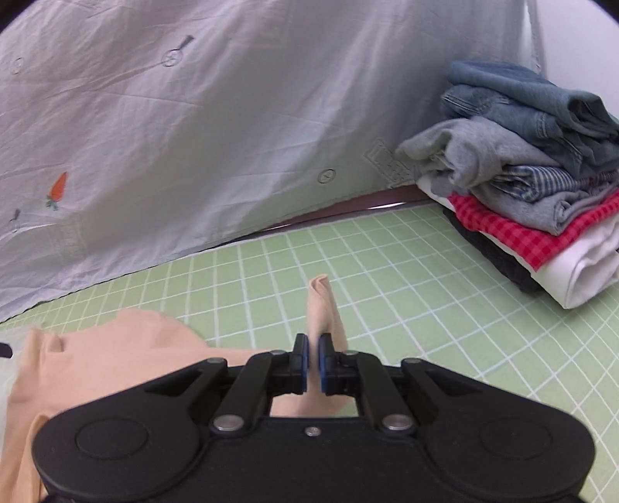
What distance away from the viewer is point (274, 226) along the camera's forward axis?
18.25 inches

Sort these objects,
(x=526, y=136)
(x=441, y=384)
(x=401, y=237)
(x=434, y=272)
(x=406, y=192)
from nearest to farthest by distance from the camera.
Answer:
(x=441, y=384), (x=526, y=136), (x=434, y=272), (x=401, y=237), (x=406, y=192)

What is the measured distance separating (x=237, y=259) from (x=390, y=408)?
37.3 cm

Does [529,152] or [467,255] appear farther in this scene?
[467,255]

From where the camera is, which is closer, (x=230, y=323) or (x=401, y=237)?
(x=230, y=323)

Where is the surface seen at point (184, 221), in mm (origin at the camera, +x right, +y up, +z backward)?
(-206, 74, -414)

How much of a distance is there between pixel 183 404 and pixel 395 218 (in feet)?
1.504

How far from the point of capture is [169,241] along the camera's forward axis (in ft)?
1.382

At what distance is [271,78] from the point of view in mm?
316

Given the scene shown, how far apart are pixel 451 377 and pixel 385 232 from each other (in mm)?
377

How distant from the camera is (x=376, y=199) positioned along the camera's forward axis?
496 mm

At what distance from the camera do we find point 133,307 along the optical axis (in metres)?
0.337

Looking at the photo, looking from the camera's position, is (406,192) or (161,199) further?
(406,192)

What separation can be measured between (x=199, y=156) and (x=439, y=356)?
385 mm

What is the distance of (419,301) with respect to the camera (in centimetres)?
31.0

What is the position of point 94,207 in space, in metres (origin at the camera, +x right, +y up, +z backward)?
(-0.344, 0.095, -0.342)

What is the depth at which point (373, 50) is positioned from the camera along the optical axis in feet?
1.011

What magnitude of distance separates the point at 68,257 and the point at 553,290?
0.706 m

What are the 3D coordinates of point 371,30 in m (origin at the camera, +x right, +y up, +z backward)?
(0.077, 0.329, -0.292)

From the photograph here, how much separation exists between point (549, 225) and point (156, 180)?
486mm

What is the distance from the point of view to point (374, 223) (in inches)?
18.10

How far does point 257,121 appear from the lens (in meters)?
0.352

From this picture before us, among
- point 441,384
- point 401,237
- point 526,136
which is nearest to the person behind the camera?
point 441,384
